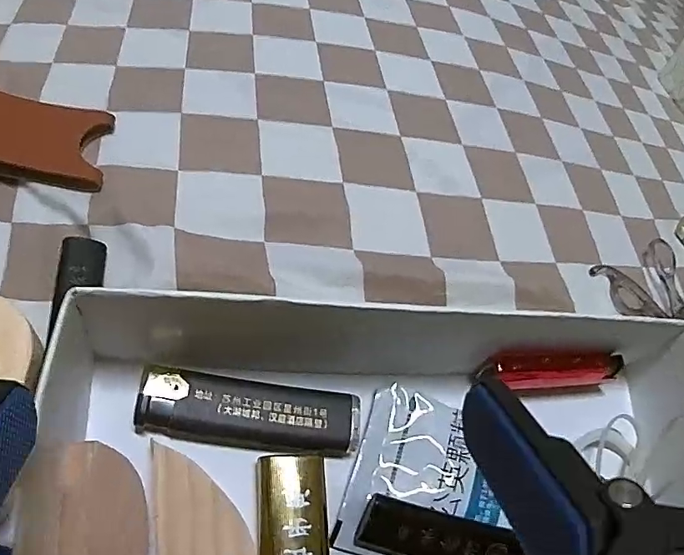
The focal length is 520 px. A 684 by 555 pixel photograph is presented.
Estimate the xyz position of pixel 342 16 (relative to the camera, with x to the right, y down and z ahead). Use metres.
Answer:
(0.006, -0.180, 0.324)

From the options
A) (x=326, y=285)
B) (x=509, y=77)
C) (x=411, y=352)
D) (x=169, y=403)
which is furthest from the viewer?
(x=509, y=77)

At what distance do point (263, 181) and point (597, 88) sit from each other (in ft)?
1.058

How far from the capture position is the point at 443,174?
274 mm

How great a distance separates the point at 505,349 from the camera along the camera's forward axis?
0.199 meters

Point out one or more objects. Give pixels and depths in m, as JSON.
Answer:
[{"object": "checkered bed", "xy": [250, 1], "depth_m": 0.309}, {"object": "white box", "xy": [376, 326], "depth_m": 0.173}]

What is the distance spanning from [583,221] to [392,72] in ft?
0.499

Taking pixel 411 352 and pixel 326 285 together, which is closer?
pixel 411 352

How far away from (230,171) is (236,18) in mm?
132

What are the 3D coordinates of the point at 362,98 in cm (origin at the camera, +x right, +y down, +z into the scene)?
(1.4, -10.3, 28.6)

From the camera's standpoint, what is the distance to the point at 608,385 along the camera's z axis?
0.780ft

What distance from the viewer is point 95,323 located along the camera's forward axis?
15.2 centimetres

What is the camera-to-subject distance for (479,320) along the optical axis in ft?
0.588

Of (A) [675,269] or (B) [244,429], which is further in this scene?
(A) [675,269]

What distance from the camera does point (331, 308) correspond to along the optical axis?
16.1 cm

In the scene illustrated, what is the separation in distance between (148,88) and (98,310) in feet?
0.521

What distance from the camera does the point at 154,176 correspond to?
0.737ft

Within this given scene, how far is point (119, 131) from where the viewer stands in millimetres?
232
